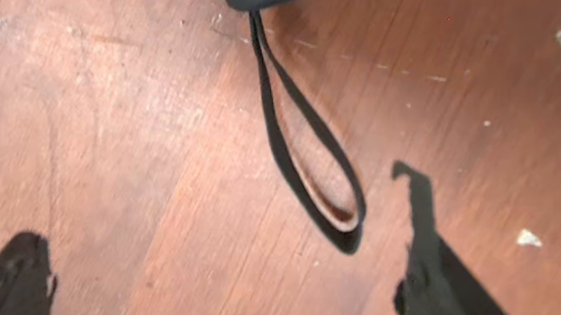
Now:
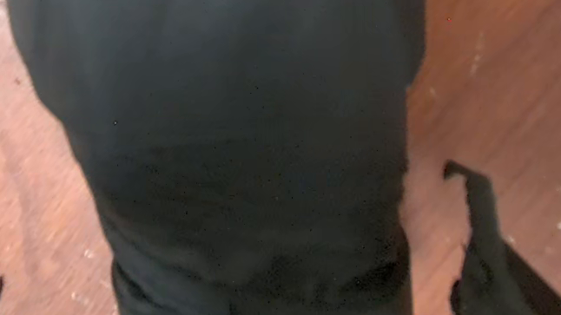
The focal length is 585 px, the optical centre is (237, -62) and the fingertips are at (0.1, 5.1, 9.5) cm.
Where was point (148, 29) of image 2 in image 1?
out of view
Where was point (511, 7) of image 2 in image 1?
out of view
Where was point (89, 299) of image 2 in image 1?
[190, 23]
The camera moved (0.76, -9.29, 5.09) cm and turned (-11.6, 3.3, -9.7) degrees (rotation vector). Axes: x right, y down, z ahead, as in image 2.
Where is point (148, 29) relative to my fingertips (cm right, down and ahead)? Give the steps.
Match in image 1: out of view, so can't triangulate
Depth by eye ≈ 8.1 cm
Right of the camera = (x − centre x) × depth ÷ focal length = (148 − 237) × 8.1 ÷ 585 = -1.2 cm
Down from the camera = (y − centre y) × depth ÷ focal length = (29 − (-62)) × 8.1 ÷ 585 = 1.3 cm
Offset = (right, down, depth) − fingertips = (-1.2, 1.3, 8.1) − (0.1, 5.1, 9.5) = (-1.3, -3.8, -1.4) cm
Between the fingers? no
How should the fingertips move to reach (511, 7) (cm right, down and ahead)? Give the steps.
Match in image 1: out of view, so can't triangulate
Depth by eye ≈ 10.7 cm
Right of the camera = (x − centre x) × depth ÷ focal length = (511 − 237) × 10.7 ÷ 585 = 5.0 cm
Down from the camera = (y − centre y) × depth ÷ focal length = (7 − (-62)) × 10.7 ÷ 585 = 1.3 cm
Offset = (right, down, depth) − fingertips = (5.0, 1.3, 10.7) − (0.1, 5.1, 9.5) = (4.9, -3.8, 1.2) cm
Between the fingers? no
